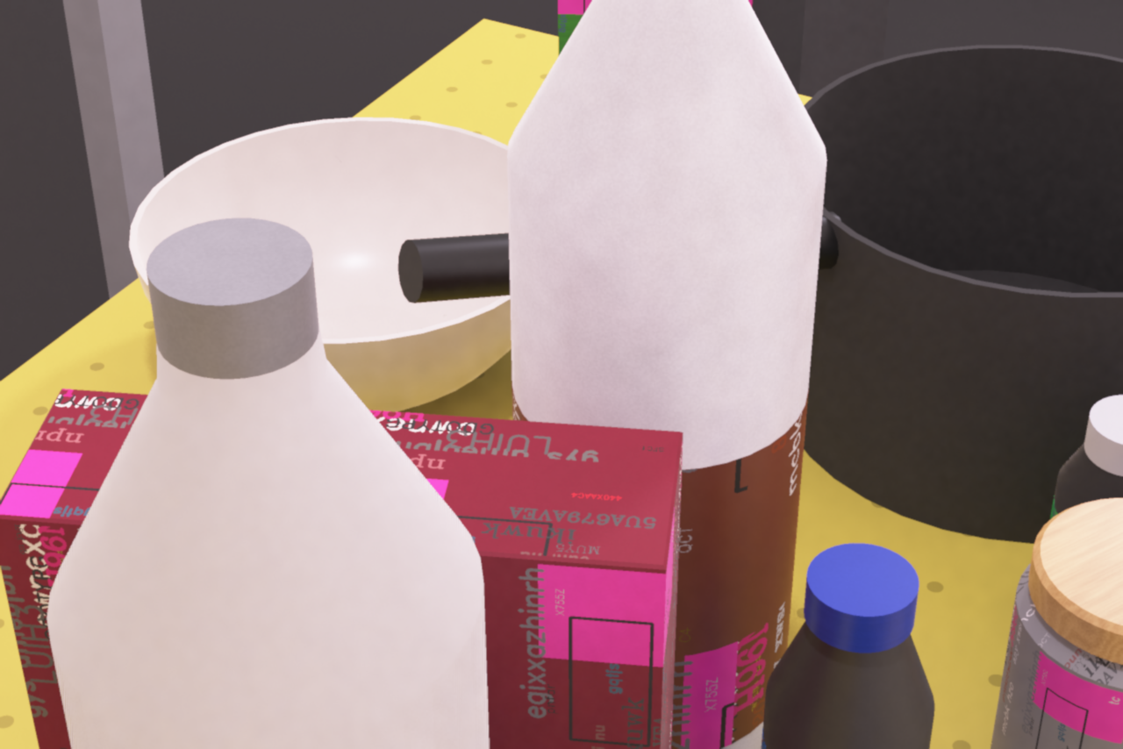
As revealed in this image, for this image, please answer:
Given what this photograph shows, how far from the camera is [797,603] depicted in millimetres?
759

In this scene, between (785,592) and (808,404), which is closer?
(785,592)

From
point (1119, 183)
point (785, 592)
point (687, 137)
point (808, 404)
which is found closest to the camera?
point (687, 137)

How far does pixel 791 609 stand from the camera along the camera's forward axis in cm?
75.7

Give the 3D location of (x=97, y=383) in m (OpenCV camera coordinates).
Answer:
(-0.199, 0.004, 0.876)

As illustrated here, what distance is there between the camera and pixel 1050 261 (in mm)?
930

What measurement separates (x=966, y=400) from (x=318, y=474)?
0.42 meters

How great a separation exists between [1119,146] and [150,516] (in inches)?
24.06

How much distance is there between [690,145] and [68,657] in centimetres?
21.6

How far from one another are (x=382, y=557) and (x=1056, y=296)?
39.6 cm

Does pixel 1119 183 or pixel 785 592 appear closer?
pixel 785 592

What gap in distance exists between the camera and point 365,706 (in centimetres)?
38.5

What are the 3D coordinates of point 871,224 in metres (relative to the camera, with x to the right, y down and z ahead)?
(0.138, -0.067, 0.910)

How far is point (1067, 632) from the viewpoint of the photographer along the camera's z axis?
2.024 feet

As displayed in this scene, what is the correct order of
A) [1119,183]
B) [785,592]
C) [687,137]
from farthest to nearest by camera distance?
[1119,183]
[785,592]
[687,137]

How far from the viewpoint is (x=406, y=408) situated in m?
0.83

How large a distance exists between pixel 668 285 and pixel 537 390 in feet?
0.20

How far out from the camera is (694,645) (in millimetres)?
613

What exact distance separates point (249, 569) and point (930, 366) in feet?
1.40

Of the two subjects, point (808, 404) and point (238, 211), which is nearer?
point (808, 404)

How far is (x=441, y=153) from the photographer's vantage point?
0.92 metres

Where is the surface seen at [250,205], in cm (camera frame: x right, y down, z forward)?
(-13.9, -7.6, 91.6)

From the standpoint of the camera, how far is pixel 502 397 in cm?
86.6
